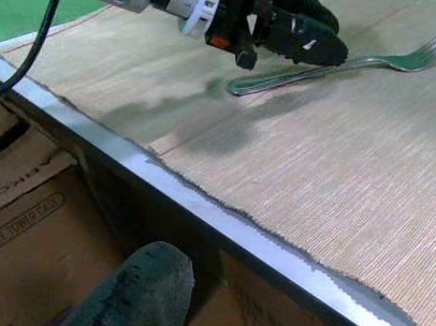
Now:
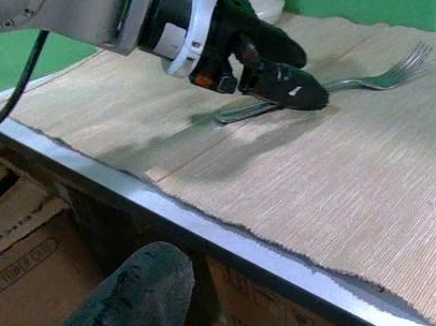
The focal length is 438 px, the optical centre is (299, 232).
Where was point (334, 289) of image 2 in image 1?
[333, 290]
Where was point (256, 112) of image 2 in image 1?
[271, 85]
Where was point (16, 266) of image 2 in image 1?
[22, 218]
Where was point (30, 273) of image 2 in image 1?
[36, 226]
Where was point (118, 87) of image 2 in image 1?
[131, 44]
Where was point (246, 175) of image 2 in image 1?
[254, 155]
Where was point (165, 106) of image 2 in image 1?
[178, 70]
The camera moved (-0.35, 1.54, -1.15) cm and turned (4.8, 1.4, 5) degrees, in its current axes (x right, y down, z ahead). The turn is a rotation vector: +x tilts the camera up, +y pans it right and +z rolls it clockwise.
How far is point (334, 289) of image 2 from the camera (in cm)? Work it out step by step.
Match in image 1: (333, 290)
Lens distortion: small
Corrected for the turn = (333, 290) rotated by (-4.8, -1.4, -5) degrees = (329, 325)
Parallax in y = 325 - 289 = 36 px
Pixels from centre = 325 - 232 = 93 px
Depth = (focal length * move down - pixels from centre * move ahead) / parallax = (438 * 1.54 - 93 * (-1.15)) / 36 = (674.52 - (-106.95)) / 36 = 781.47 / 36 = 21.7 cm
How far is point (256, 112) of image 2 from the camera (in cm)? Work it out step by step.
Match in image 1: (271, 85)
Lens distortion: small
Corrected for the turn = (271, 85) rotated by (-4.8, -1.4, -5) degrees = (250, 128)
Parallax in y = 128 - 112 = 16 px
Pixels from centre = 128 - 232 = -104 px
Depth = (focal length * move down - pixels from centre * move ahead) / parallax = (438 * 1.54 - (-104) * (-1.15)) / 16 = (674.52 - 119.6) / 16 = 554.92 / 16 = 34.7 cm
